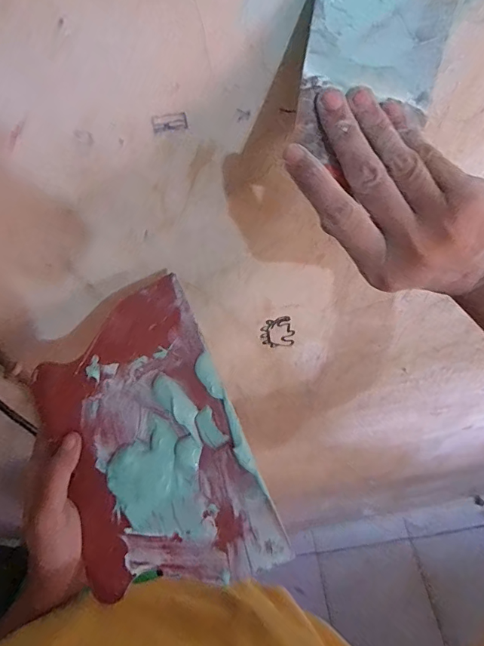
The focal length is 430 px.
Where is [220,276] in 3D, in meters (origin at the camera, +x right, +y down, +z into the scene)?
(-0.019, -0.040, 0.369)

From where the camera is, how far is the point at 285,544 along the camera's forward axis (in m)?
0.270

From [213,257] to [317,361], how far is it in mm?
224

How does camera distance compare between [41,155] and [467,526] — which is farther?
[467,526]

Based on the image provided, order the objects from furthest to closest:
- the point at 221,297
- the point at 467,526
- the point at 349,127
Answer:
1. the point at 467,526
2. the point at 221,297
3. the point at 349,127

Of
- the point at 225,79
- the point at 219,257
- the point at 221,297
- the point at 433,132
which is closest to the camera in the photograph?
the point at 225,79

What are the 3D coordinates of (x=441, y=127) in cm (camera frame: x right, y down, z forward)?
(13.2, -12.9, 28.2)

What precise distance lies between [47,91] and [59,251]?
12.0 centimetres

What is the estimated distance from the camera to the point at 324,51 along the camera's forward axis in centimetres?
21.8

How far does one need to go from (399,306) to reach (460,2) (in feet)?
0.901

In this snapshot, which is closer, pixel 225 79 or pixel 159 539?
pixel 225 79

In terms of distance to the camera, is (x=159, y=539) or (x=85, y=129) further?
(x=159, y=539)

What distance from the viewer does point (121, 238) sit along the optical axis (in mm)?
318

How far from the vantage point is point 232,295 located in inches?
15.41

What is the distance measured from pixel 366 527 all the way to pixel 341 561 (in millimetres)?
132

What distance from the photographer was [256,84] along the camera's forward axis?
0.810 ft

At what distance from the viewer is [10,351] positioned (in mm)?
396

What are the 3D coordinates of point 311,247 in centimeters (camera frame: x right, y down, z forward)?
(5.8, -6.3, 35.8)

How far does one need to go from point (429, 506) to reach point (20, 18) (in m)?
1.515

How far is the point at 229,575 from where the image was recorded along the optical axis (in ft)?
0.911

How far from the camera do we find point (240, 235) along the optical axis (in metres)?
0.335

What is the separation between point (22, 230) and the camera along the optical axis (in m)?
0.304

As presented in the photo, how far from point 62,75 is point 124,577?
31.6 cm
